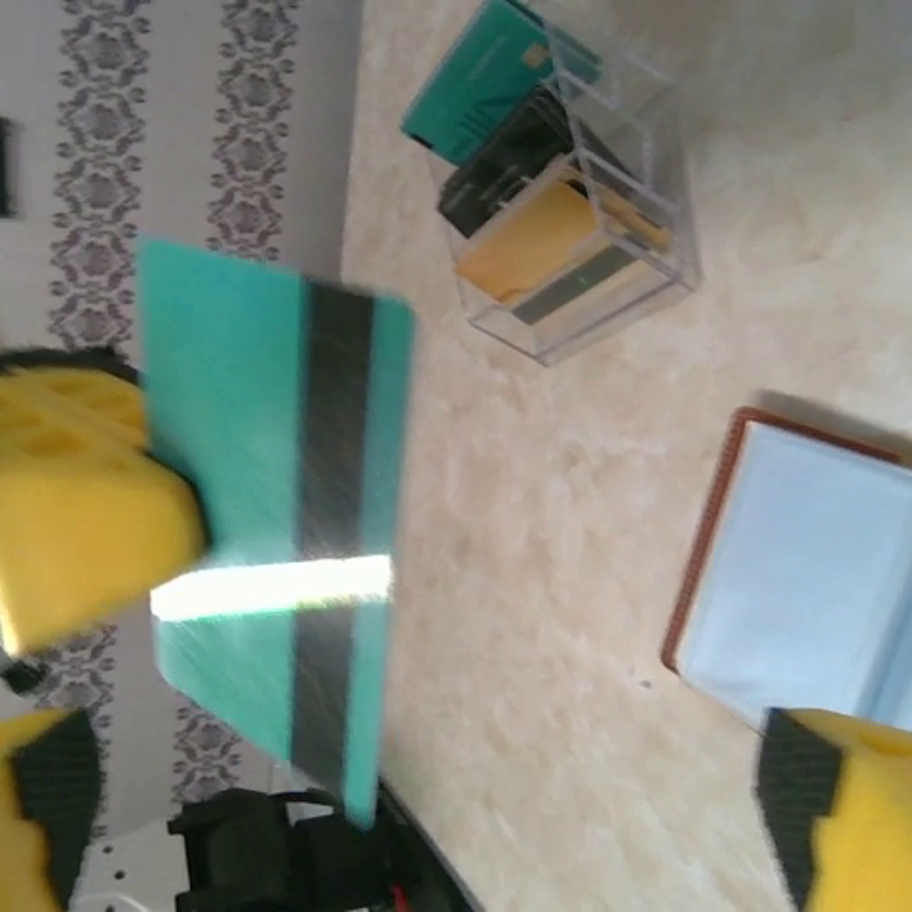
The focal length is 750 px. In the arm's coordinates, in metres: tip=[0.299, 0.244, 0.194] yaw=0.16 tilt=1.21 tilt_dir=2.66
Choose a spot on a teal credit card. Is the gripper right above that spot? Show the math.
Teal credit card: pixel (498, 57)
Going straight down, the gripper lands: right of the picture
Offset right in the picture: about -0.156 m
Offset up in the picture: about 0.235 m
Picture right, in the arm's axes = (cos(yaw), sin(yaw)) = (cos(0.16), sin(0.16)) = (0.987, 0.159)
Picture up, in the arm's axes = (-sin(yaw), cos(yaw)) = (-0.159, 0.987)
Move = offset right * picture right + offset up * picture up = -0.156 * (0.987, 0.159) + 0.235 * (-0.159, 0.987) = (-0.191, 0.207) m
Goal = tip + move = (0.299, 0.244) + (-0.191, 0.207) = (0.108, 0.451) m
Length of the move = sqrt((-0.191)^2 + 0.207^2) = 0.282 m
Lined up (within 0.02 m)? 0.282 >= 0.02, so no
